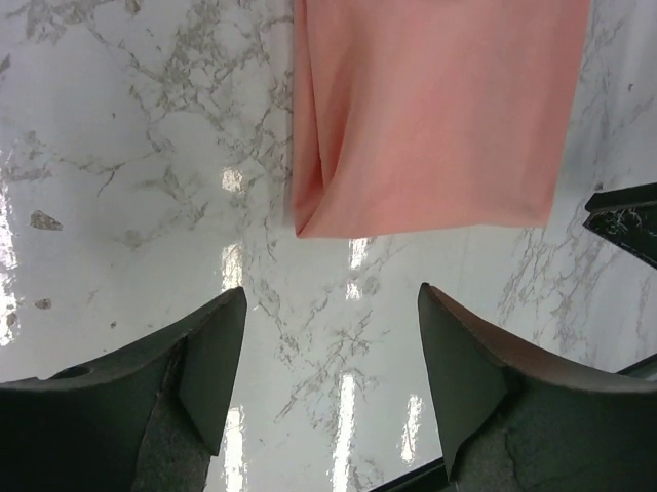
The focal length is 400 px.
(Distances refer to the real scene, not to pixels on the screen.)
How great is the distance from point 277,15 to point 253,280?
0.405 ft

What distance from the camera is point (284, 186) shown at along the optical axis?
0.200 metres

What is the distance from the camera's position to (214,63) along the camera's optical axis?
0.552 ft

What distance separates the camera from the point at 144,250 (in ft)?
0.570

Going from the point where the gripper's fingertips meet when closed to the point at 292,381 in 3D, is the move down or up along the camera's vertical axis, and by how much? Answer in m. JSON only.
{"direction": "down", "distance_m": 0.060}

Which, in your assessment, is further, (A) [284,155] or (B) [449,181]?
(B) [449,181]

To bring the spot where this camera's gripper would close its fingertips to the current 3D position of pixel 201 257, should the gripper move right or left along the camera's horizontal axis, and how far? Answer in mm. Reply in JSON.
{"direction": "left", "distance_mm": 60}

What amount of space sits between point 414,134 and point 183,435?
0.173m

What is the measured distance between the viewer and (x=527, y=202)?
278 mm

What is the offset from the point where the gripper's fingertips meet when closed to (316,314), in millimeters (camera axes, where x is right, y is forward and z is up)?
(-8, 81, -20)

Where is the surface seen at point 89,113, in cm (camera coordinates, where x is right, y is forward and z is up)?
(-9.3, 15.1, 5.1)

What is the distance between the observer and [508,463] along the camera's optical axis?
2.90 inches

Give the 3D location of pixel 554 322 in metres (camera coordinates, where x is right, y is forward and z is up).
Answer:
(0.207, 0.374, -0.070)

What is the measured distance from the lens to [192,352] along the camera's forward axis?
96 mm

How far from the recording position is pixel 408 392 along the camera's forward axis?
0.956 ft

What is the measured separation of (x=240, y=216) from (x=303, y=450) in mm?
159

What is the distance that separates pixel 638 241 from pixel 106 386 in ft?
0.898

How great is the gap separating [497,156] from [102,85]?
214 mm

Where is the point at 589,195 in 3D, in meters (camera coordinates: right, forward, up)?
(0.222, 0.346, 0.045)

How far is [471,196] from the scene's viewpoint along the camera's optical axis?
24.7 cm

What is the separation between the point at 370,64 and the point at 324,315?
13.5cm

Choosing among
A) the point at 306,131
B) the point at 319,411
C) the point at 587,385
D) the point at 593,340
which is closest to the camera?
the point at 587,385

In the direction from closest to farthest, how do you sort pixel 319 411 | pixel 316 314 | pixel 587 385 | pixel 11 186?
pixel 587 385, pixel 11 186, pixel 316 314, pixel 319 411

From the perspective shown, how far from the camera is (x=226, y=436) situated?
0.726 ft

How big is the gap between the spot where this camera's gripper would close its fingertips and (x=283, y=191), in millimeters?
73

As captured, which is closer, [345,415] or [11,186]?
[11,186]

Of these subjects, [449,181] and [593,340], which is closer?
[449,181]
